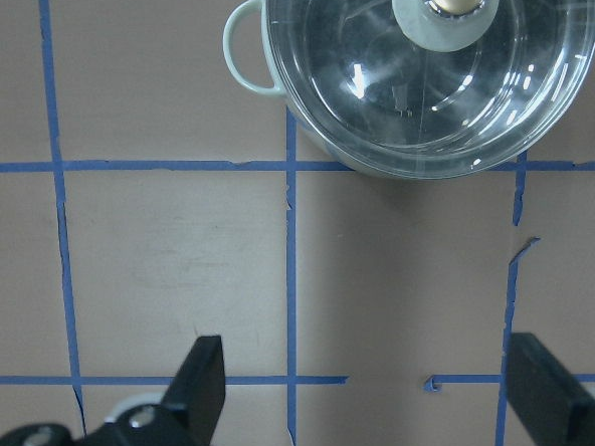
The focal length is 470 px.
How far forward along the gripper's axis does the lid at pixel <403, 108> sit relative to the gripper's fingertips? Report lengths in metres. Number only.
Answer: 0.303
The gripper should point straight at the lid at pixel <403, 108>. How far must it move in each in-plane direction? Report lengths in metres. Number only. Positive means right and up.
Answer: [0.050, 0.093]
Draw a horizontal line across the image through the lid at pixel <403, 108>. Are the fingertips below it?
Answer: yes
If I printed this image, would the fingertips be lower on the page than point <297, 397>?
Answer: no
